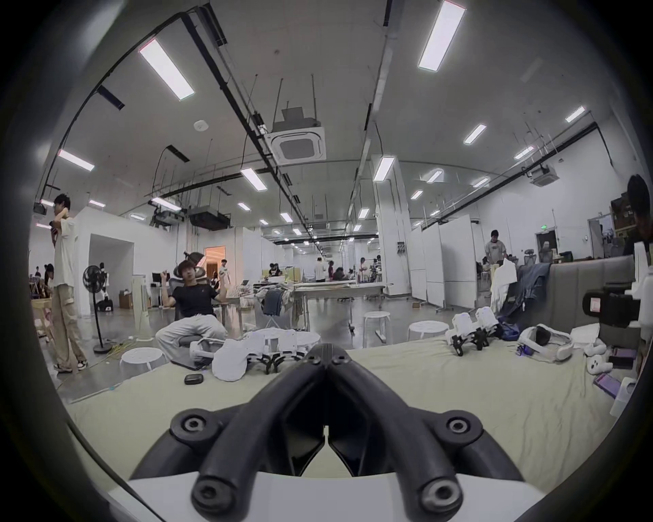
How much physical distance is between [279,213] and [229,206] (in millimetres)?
2158

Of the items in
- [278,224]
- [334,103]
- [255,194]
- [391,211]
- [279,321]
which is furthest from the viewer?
[278,224]

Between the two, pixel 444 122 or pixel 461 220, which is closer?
pixel 461 220

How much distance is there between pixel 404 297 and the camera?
5796 mm

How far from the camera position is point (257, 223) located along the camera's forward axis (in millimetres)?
7801

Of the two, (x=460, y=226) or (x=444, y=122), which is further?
(x=444, y=122)

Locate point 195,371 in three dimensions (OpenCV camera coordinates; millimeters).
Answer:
(-624, 524, 677)

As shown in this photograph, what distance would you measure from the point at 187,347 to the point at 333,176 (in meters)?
7.139

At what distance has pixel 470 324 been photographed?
29.00 inches

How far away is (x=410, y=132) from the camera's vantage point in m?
4.712

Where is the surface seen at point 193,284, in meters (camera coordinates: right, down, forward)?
(-1.457, 0.259, 1.765)

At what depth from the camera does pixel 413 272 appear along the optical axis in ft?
17.046

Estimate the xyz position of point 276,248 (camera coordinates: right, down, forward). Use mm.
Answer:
(-2098, -524, 7769)

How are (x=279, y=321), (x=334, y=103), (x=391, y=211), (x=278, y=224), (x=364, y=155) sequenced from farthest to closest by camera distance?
(x=278, y=224) → (x=391, y=211) → (x=364, y=155) → (x=334, y=103) → (x=279, y=321)

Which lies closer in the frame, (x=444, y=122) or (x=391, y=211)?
(x=444, y=122)

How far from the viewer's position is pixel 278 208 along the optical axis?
7.867 m

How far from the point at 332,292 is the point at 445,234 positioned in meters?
2.853

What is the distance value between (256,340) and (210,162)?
22.784ft

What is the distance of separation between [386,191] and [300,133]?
14.032 ft

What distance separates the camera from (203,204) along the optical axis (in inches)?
256.73

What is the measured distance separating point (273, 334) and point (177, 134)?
621.7 cm

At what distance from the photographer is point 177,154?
14.526ft

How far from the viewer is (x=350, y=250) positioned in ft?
24.262
